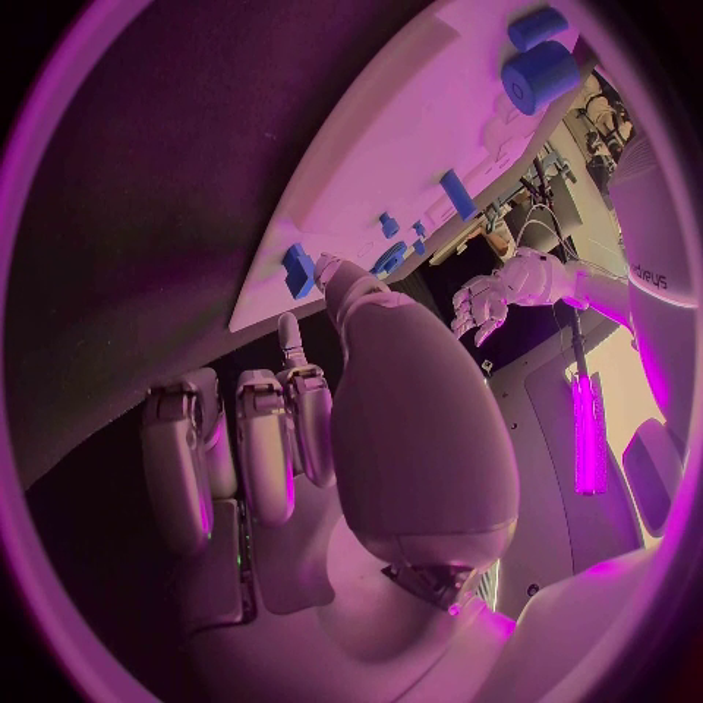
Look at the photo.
1. What depth does the camera see point (258, 227) at (inches)? Digits only.
4.0
2. What's the camera depth reading for point (179, 356) (inches)? Digits only.
5.5
3. depth check: point (516, 387) vs point (264, 308), which is farther
point (516, 387)
4. How far is point (226, 226) from me, looking through this camera (inches)? Digits only.
3.3
5. Hey, which is nearer the camera, point (237, 245) or point (320, 236)?
point (237, 245)
